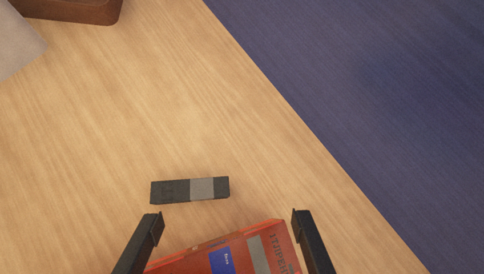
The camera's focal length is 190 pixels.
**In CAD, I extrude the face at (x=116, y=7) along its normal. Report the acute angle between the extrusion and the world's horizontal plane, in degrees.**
about 0 deg

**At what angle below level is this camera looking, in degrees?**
about 66 deg

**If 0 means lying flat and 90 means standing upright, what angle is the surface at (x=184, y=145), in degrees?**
about 0 deg

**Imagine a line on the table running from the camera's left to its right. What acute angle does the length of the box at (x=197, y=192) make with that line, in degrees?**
about 6 deg

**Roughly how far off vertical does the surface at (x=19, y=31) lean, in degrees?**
about 0 deg

